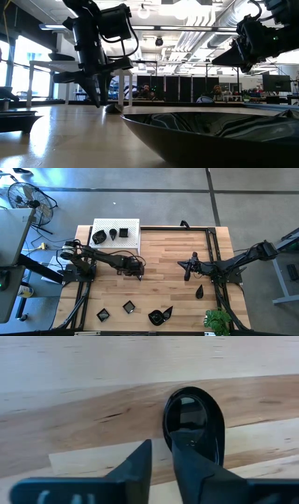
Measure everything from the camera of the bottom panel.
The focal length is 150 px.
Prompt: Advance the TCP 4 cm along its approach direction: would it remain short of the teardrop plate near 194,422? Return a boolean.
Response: False

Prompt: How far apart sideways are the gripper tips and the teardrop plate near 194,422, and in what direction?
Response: 2.5 cm right

